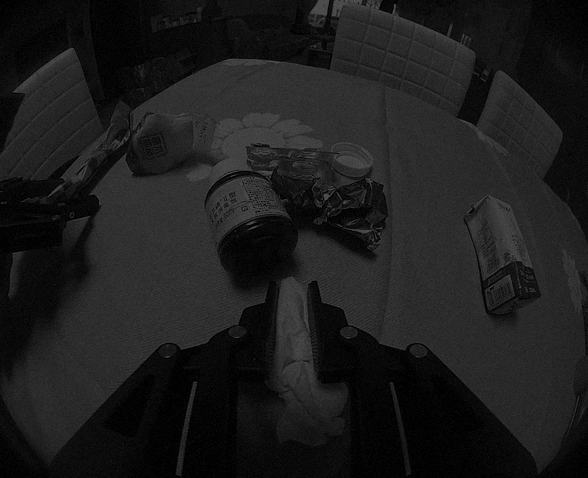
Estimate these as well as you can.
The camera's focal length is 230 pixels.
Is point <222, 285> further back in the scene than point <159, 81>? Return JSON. {"result": false}
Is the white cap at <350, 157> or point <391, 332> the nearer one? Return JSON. {"result": "point <391, 332>"}
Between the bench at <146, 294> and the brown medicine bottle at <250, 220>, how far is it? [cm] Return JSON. {"result_cm": 8.6}
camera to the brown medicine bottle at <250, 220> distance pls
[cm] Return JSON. {"result_cm": 10.2}
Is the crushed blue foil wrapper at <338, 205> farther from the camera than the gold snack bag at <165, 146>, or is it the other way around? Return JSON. {"result": "gold snack bag"}
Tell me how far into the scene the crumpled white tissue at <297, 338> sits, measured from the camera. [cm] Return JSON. {"result_cm": 9.1}
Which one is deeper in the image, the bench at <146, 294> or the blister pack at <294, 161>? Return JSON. {"result": "blister pack"}
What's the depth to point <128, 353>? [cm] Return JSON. {"result_cm": 9.4}
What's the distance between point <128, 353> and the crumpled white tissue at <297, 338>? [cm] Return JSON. {"result_cm": 10.3}
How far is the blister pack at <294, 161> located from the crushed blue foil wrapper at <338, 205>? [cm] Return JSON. {"result_cm": 6.9}
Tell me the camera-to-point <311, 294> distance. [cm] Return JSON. {"result_cm": 10.5}
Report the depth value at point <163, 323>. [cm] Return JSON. {"result_cm": 10.9}
